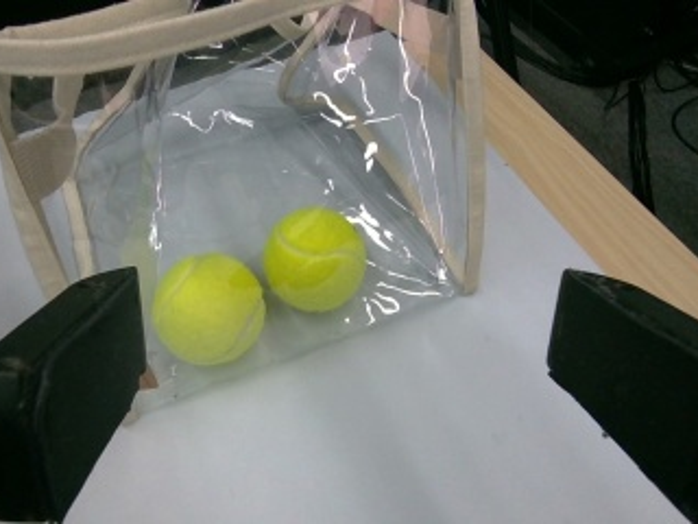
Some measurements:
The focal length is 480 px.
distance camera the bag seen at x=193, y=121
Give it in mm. ~410 millimeters
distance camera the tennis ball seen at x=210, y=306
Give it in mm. ~258 millimeters
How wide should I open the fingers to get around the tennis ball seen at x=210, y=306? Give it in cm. ~6.4 centimeters
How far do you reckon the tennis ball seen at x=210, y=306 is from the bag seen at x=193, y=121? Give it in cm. ~21.6 centimeters
